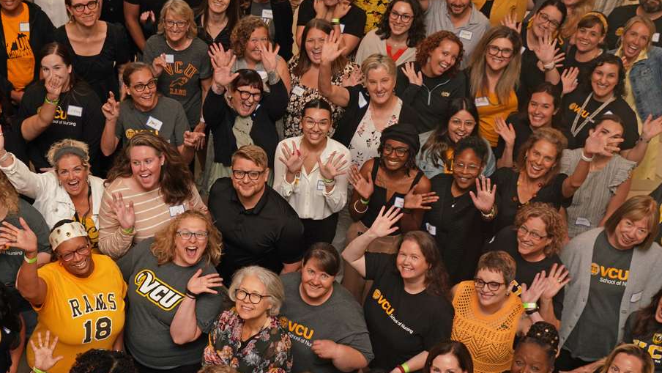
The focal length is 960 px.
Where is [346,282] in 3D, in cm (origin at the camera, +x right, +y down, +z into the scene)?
(8, 53, 534)

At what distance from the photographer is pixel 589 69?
20.7ft

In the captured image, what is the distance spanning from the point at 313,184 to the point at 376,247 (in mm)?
540

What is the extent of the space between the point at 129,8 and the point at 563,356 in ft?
12.8

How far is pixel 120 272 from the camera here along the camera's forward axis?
483cm

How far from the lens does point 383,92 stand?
5.77m

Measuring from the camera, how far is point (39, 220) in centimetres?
505

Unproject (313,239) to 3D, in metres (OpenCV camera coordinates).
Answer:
(-0.10, 0.30, 5.54)

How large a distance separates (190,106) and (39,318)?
2047 mm

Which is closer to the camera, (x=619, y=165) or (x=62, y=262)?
(x=62, y=262)

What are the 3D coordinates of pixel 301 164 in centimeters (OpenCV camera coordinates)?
(-17, -12, 536)

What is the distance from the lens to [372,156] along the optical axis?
578 centimetres

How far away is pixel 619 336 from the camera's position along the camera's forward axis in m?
5.03

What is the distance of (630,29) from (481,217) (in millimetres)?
2025

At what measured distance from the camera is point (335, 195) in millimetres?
5374

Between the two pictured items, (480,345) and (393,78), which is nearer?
(480,345)

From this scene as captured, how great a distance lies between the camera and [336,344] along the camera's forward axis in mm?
4546

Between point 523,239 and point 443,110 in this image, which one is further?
point 443,110

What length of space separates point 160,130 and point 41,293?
1.50 m

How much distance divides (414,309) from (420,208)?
2.50 feet

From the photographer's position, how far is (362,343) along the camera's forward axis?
4.60m
